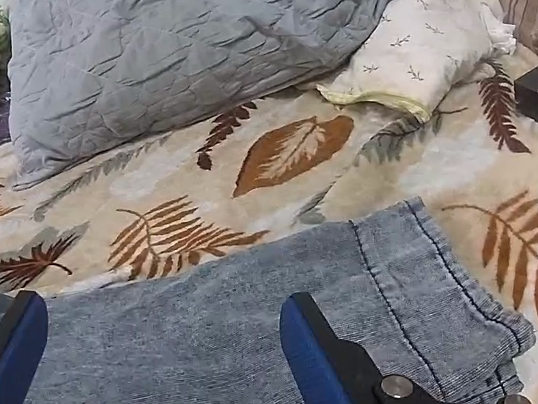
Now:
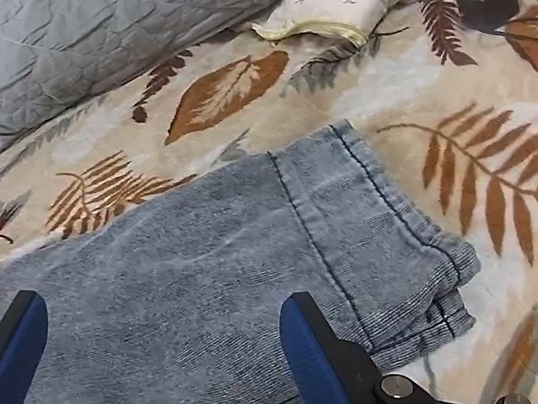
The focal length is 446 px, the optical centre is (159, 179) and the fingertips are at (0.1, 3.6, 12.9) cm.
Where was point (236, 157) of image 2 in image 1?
[317, 221]
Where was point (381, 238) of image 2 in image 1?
[449, 310]
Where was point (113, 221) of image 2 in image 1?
[192, 270]
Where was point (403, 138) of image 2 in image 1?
[464, 218]
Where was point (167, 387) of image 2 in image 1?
out of view
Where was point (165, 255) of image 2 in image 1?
[251, 309]
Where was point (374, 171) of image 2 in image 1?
[443, 248]
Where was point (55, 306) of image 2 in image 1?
[131, 346]
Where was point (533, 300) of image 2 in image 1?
out of view
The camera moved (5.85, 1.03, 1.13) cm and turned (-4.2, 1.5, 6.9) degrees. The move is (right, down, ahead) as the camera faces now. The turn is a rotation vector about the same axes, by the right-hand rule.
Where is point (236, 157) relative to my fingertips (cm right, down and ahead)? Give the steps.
In image 1: (317, 221)
Lens distortion: too large to triangulate
Depth by eye ≈ 32.6 cm
Right of the camera = (x - centre x) × depth / focal length = (236 - 159) × 32.6 / 446 = 5.6 cm
Down from the camera = (y - centre y) × depth / focal length = (157 - 179) × 32.6 / 446 = -1.6 cm
Offset = (right, down, depth) - fingertips = (5.6, -1.6, 32.6) - (0.1, 3.6, 12.9) = (5.5, -5.2, 19.7) cm
Is that point where the fingertips would close? no
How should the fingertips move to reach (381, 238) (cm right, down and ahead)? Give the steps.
In image 1: (449, 310)
Lens distortion: too large to triangulate
Depth by eye ≈ 22.0 cm
Right of the camera ≈ 12.1 cm
Down from the camera ≈ 3.2 cm
Offset = (right, down, depth) - fingertips = (12.1, 3.2, 22.0) - (0.1, 3.6, 12.9) = (12.0, -0.4, 9.1) cm
Is that point where the fingertips would close? no
